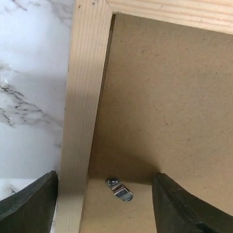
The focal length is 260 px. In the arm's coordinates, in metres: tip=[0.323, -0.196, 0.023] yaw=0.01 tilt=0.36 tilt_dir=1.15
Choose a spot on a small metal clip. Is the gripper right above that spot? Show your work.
Small metal clip: at (119, 190)
Where the gripper would land: (105, 172)
Gap right in the image ≈ 0.009 m
Gap up in the image ≈ -0.015 m
Image right, in the arm's axes = (cos(yaw), sin(yaw)) = (cos(0.01), sin(0.01)) = (1.000, 0.010)
Image up, in the arm's axes = (-sin(yaw), cos(yaw)) = (-0.010, 1.000)
Move = gap right * image right + gap up * image up = 0.009 * (1.000, 0.010) + (-0.015) * (-0.010, 1.000) = (0.009, -0.015) m
New position = tip + move = (0.323, -0.196) + (0.009, -0.015) = (0.332, -0.211) m
Length of the move = sqrt(0.009^2 + (-0.015)^2) = 0.017 m
Lined up (within 0.02 m)? 0.017 < 0.02, so yes
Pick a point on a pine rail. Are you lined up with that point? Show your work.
Pine rail: at (78, 118)
Where the gripper would land: (105, 172)
Gap right in the image ≈ -0.014 m
Gap up in the image ≈ 0.037 m
Image right, in the arm's axes = (cos(yaw), sin(yaw)) = (cos(0.01), sin(0.01)) = (1.000, 0.010)
Image up, in the arm's axes = (-sin(yaw), cos(yaw)) = (-0.010, 1.000)
Move = gap right * image right + gap up * image up = -0.014 * (1.000, 0.010) + 0.037 * (-0.010, 1.000) = (-0.014, 0.037) m
New position = tip + move = (0.323, -0.196) + (-0.014, 0.037) = (0.309, -0.159) m
Length of the move = sqrt((-0.014)^2 + 0.037^2) = 0.040 m
Lined up (within 0.02 m)? 0.040 >= 0.02, so no
